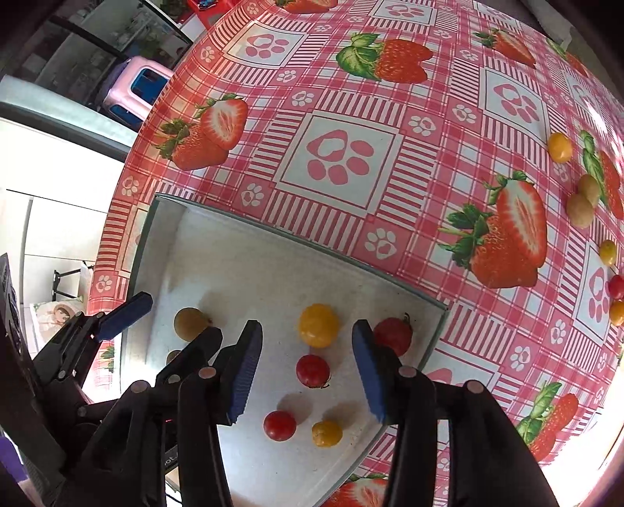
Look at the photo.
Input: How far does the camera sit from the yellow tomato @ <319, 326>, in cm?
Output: Looks like 12.8 centimetres.
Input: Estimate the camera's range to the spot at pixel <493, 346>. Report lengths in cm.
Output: The spot at pixel <493, 346> sits about 11.1 centimetres away.
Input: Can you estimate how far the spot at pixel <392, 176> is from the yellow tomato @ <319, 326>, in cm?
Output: About 10.2 centimetres apart.
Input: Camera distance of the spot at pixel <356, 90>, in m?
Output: Close to 0.149 metres.
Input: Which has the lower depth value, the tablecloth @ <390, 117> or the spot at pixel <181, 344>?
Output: The tablecloth @ <390, 117> is closer.
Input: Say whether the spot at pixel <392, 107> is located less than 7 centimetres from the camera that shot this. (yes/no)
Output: No
